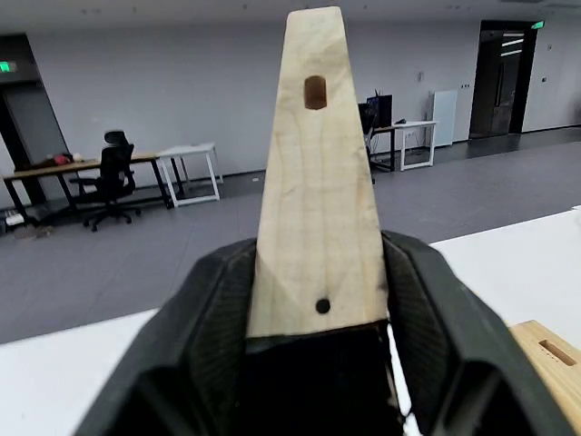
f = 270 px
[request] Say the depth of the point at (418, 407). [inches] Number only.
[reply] 2.6
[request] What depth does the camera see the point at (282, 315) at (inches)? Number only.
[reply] 3.1
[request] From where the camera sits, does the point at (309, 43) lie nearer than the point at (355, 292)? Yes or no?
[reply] No
